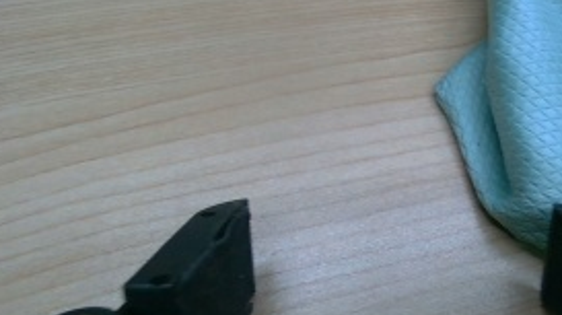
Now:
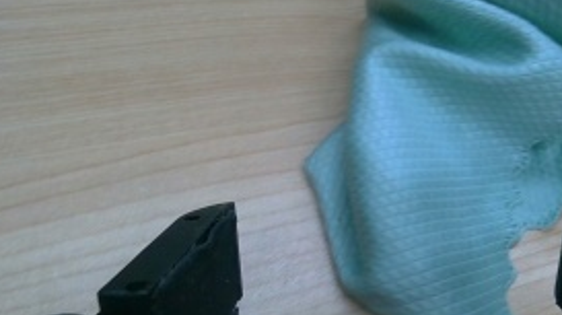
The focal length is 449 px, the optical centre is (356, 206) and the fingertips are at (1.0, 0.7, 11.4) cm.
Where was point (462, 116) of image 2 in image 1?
out of view
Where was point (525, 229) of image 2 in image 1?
out of view
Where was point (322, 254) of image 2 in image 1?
[460, 180]
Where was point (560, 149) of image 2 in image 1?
out of view
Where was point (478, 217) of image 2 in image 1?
out of view
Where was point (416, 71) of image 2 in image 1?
out of view
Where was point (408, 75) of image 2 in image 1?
out of view
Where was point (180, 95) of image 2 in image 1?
[299, 23]
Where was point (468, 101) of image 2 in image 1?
out of view
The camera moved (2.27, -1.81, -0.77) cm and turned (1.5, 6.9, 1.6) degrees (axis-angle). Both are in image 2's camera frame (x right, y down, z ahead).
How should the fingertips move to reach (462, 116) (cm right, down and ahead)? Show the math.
Same point in image 1: out of view, so can't triangulate
Estimated depth ≈ 14.5 cm
Right of the camera = (x - centre x) · depth / focal length = (462 - 356) · 14.5 / 449 = 3.4 cm
Down from the camera = (y - centre y) · depth / focal length = (116 - 206) · 14.5 / 449 = -2.9 cm
From the fingertips = (right, down, depth) - fingertips = (3.4, -2.9, 14.5) - (1.0, 0.7, 11.4) = (2.4, -3.6, 3.1) cm
Between the fingers? no
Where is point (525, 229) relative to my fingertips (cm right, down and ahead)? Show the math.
Same point in image 1: out of view, so can't triangulate
Estimated depth ≈ 14.1 cm
Right of the camera = (x - centre x) · depth / focal length = (525 - 356) · 14.1 / 449 = 5.3 cm
Down from the camera = (y - centre y) · depth / focal length = (229 - 206) · 14.1 / 449 = 0.7 cm
From the fingertips = (right, down, depth) - fingertips = (5.3, 0.7, 14.1) - (1.0, 0.7, 11.4) = (4.3, 0.0, 2.7) cm
Between the fingers? no
